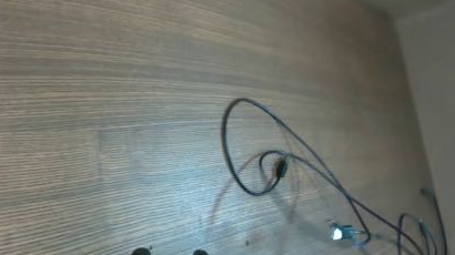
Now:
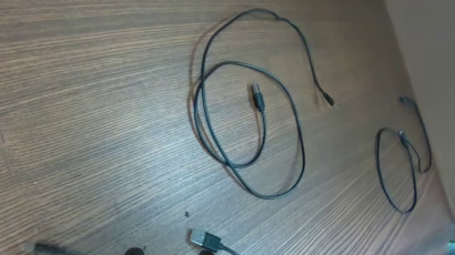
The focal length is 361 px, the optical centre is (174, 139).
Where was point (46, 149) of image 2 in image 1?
[161, 163]
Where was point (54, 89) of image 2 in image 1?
[172, 119]
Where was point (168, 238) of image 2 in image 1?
out of view
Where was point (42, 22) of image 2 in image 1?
[171, 69]
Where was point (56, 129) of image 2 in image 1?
[169, 149]
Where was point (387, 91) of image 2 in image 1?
[411, 180]
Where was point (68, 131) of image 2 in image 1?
[176, 153]
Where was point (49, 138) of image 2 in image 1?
[164, 155]
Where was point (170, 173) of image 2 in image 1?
[239, 205]
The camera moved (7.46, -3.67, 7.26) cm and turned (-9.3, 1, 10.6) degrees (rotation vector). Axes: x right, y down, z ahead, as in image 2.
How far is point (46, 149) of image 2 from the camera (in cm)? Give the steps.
Same point in image 1: (161, 163)
Lens distortion: small
Without the rotation = (161, 163) rotated by (9.3, -1, -10.6) degrees = (154, 107)
Disparity in x = 154 - 46 = 108 px
Pixels from centre = 154 - 174 = -20 px
Depth = (focal length * move right - pixels from centre * move ahead) / disparity = (361 * 7.46 - (-20) * 7.26) / 108 = (2693.06 - (-145.2)) / 108 = 2838.26 / 108 = 26.3 cm
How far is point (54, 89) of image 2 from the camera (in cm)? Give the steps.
Same point in image 1: (172, 119)
Lens distortion: small
Without the rotation = (172, 119) rotated by (9.3, -1, -10.6) degrees = (156, 61)
Disparity in x = 156 - 54 = 102 px
Pixels from centre = 156 - 174 = -18 px
Depth = (focal length * move right - pixels from centre * move ahead) / disparity = (361 * 7.46 - (-18) * 7.26) / 102 = (2693.06 - (-130.68)) / 102 = 2823.74 / 102 = 27.7 cm
